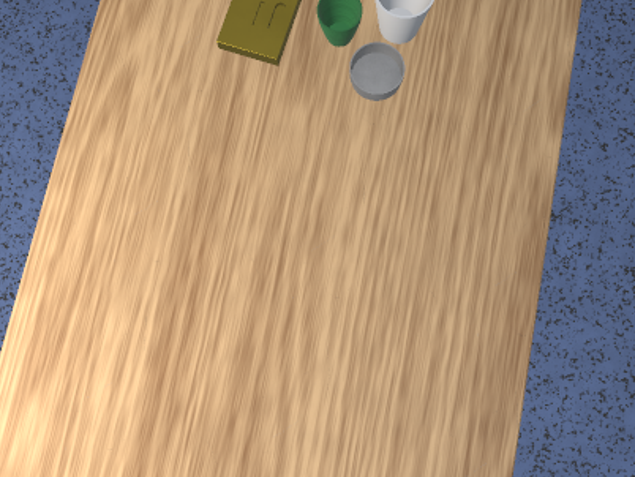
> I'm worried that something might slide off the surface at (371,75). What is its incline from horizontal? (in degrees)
0
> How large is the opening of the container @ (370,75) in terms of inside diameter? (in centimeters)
7
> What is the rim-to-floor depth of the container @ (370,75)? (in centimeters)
3
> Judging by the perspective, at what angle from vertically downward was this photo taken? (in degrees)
9
